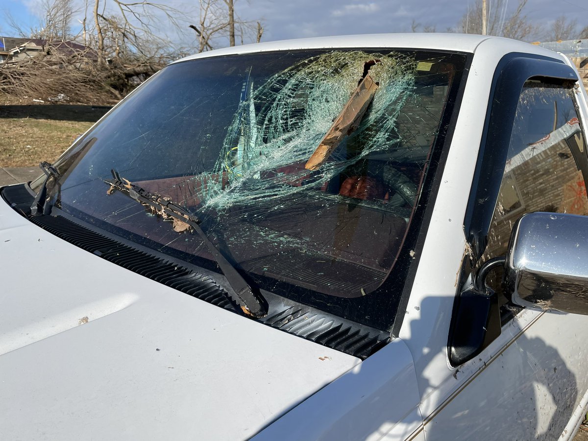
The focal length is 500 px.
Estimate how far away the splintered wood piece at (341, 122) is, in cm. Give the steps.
Edges: (374, 80), (312, 170)
Physical size ≈ 34.5 cm
Size in pixels = √((374 − 312)² + (170 − 80)²) = 109 px
Distance = focal length × physical size ÷ size in pixels = 500 × 34.5 ÷ 109 = 158.3 cm
